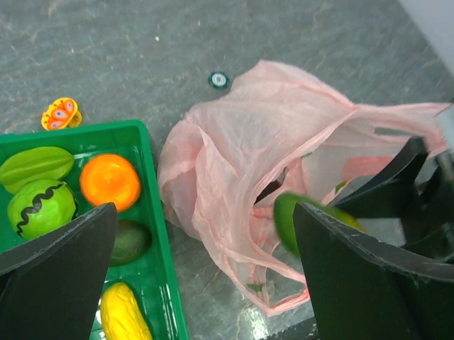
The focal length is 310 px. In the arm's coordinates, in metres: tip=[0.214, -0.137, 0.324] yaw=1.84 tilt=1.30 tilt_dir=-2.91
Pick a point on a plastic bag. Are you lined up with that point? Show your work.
Plastic bag: at (284, 129)
Going straight down, the gripper lands at: (175, 272)
Error right in the picture ≈ 0.127 m
Error up in the picture ≈ 0.165 m
Picture right, in the arm's axes = (cos(yaw), sin(yaw)) = (cos(1.84), sin(1.84)) = (-0.266, 0.964)
Picture up, in the arm's axes = (-sin(yaw), cos(yaw)) = (-0.964, -0.266)
Move = error right × picture right + error up × picture up = 0.127 × (-0.266, 0.964) + 0.165 × (-0.964, -0.266) = (-0.193, 0.079) m
Target = tip + move = (0.214, -0.137) + (-0.193, 0.079) = (0.021, -0.058) m
Length of the move = √((-0.193)² + 0.079²) = 0.209 m
Lined up (within 0.02 m)? 0.209 ≥ 0.02, so no
